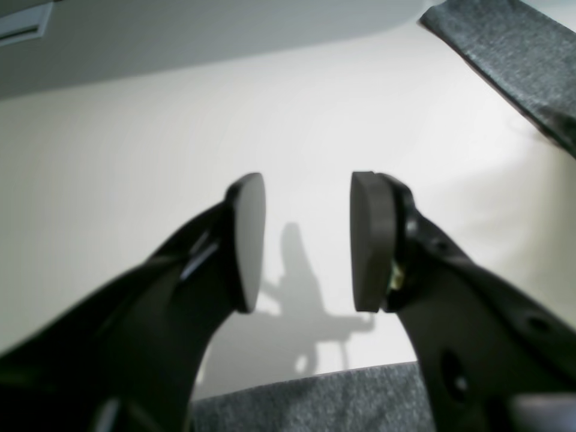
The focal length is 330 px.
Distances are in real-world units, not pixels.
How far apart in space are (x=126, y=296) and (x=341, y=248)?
9.13 inches

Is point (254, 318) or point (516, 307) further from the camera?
point (254, 318)

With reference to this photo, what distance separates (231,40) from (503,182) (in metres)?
0.343

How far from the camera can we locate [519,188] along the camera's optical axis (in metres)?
0.274

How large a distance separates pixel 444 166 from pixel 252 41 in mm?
270

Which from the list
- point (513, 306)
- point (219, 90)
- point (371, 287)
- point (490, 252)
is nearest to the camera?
point (513, 306)

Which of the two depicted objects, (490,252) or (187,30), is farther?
(187,30)

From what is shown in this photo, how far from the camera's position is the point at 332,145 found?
0.324 metres

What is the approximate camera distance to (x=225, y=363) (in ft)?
0.869

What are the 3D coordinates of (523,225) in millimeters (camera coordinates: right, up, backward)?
(203, -8, -262)

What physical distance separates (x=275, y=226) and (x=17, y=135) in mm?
328

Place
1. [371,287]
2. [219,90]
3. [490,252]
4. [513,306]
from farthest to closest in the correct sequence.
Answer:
[219,90], [490,252], [371,287], [513,306]

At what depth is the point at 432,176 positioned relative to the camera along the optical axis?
11.54 inches

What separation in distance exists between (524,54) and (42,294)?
0.532m

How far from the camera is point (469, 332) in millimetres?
63

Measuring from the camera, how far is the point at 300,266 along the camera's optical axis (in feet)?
0.932

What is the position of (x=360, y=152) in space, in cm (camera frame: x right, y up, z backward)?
(7.2, 6.3, -31.6)

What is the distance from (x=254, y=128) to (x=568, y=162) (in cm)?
30.2

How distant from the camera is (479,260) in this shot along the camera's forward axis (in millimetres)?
258

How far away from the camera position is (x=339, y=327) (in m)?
0.259

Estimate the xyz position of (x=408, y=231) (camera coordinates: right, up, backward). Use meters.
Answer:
(0.032, -0.004, -0.085)

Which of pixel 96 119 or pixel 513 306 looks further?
pixel 96 119

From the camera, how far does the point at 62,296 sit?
0.312m
